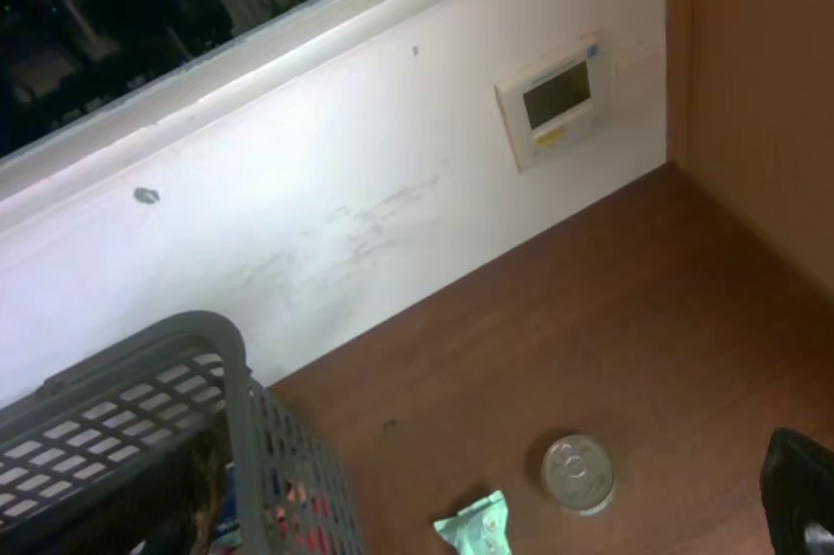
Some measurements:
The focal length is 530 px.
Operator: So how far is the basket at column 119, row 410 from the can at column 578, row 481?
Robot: Approx. 44 centimeters
